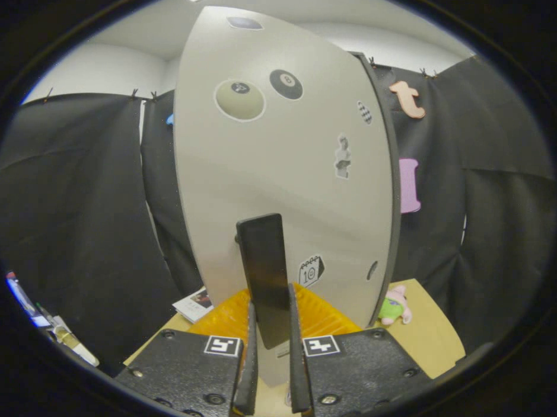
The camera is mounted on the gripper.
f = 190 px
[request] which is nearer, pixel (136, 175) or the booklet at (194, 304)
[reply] The booklet at (194, 304).
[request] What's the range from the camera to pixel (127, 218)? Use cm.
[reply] Around 75.3 centimetres.
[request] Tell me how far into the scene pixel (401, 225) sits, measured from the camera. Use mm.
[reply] Around 840 millimetres.
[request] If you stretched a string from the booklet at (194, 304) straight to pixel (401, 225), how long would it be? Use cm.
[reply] Around 105.2 centimetres.
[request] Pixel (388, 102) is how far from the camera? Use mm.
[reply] Around 720 millimetres.
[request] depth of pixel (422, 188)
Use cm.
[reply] Around 77.3 centimetres.
